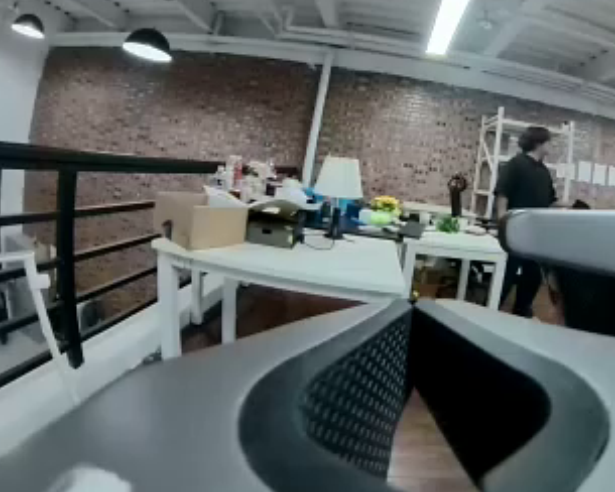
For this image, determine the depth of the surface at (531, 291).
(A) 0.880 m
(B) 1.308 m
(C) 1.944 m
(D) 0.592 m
(C)
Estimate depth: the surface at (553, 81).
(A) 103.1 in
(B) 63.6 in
(A)
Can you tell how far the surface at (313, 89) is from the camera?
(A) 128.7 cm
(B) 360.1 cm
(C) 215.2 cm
(B)
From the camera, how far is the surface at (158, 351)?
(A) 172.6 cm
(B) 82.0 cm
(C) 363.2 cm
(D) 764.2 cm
(A)
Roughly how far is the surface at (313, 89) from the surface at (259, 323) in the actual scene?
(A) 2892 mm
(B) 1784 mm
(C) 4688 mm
(A)
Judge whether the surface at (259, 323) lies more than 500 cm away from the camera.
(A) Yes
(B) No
(B)
